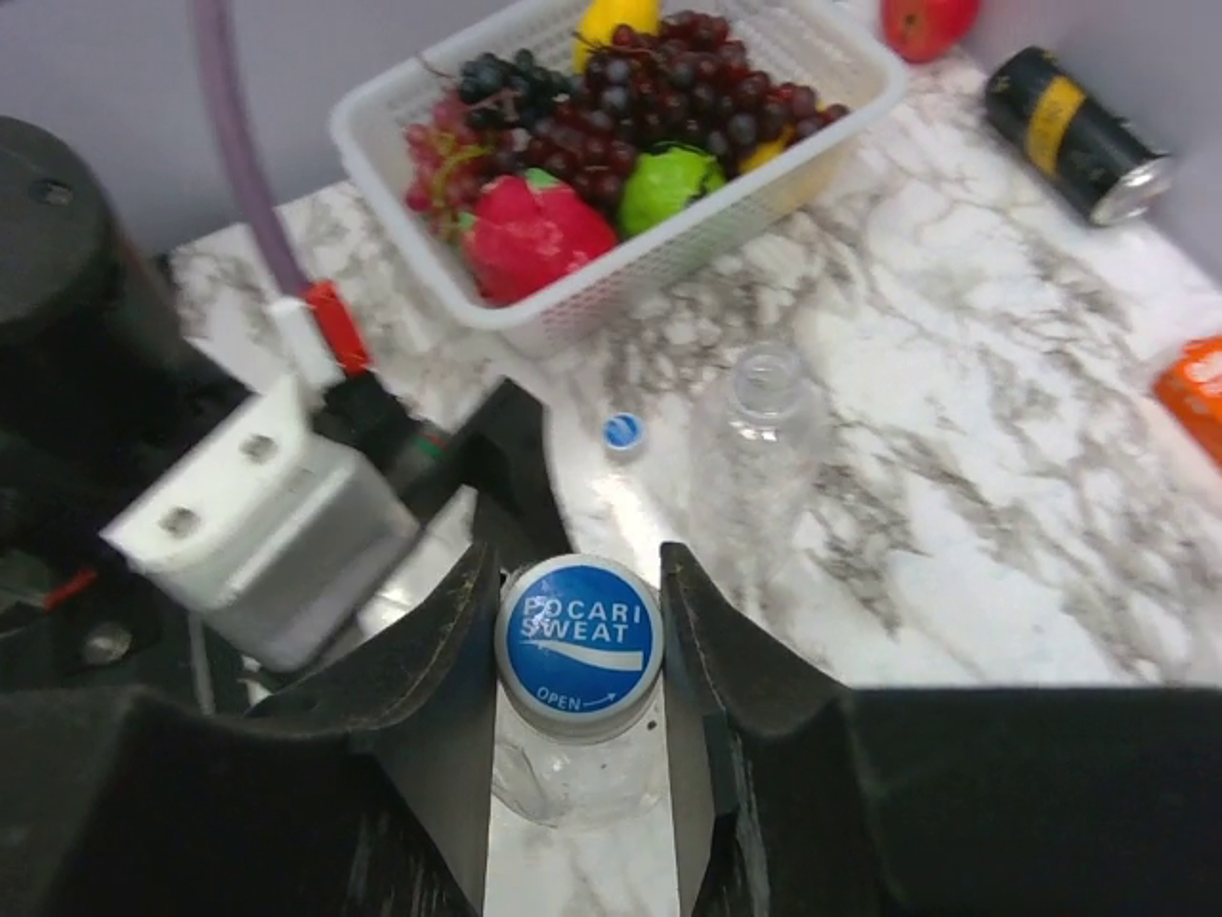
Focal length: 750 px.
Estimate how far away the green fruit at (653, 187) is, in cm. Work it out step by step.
Actual size ≈ 7.0 cm
Edges: (619, 208), (707, 155)
Size in the image = √((707 − 619)² + (208 − 155)²) = 103 px
Depth = focal length × actual size ÷ size in the image = 750 × 7.0 ÷ 103 = 51.0 cm
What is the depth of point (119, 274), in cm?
17.3
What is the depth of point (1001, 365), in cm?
51.1
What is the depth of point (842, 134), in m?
0.480
